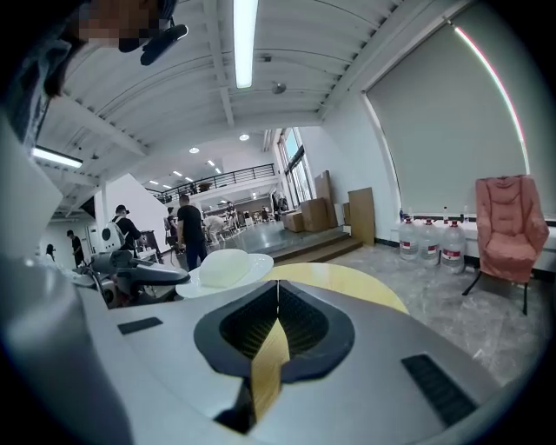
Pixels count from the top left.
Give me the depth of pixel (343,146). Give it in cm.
215 centimetres
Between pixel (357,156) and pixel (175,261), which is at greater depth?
pixel (175,261)
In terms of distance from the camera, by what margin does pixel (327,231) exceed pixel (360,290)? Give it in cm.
226 centimetres
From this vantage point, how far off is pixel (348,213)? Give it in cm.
247 centimetres
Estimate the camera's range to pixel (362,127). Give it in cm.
161 centimetres
